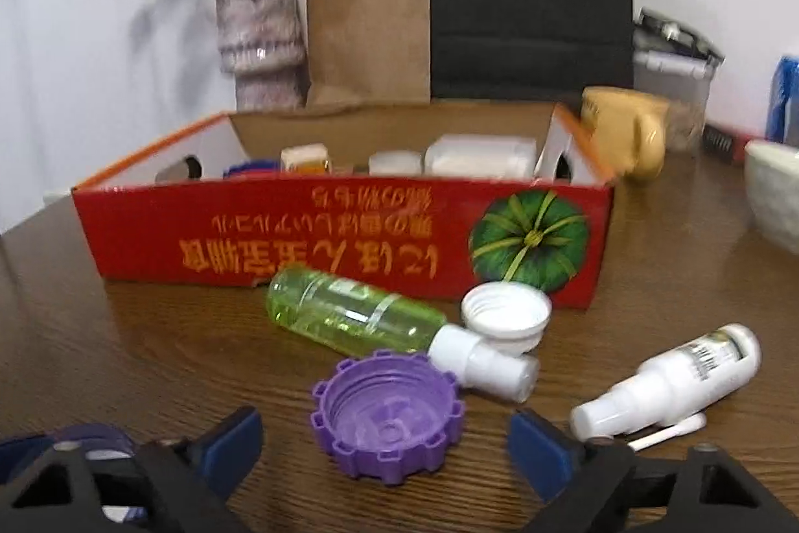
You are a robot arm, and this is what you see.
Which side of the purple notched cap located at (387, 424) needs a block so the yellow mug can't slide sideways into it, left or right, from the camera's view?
right
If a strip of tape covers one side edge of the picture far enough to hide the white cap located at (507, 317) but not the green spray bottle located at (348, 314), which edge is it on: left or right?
right
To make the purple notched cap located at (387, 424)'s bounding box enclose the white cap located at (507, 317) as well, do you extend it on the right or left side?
right
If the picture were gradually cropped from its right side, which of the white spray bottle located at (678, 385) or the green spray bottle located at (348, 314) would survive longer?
the green spray bottle
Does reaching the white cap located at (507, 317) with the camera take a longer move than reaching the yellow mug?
no
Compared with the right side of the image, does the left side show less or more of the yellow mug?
less
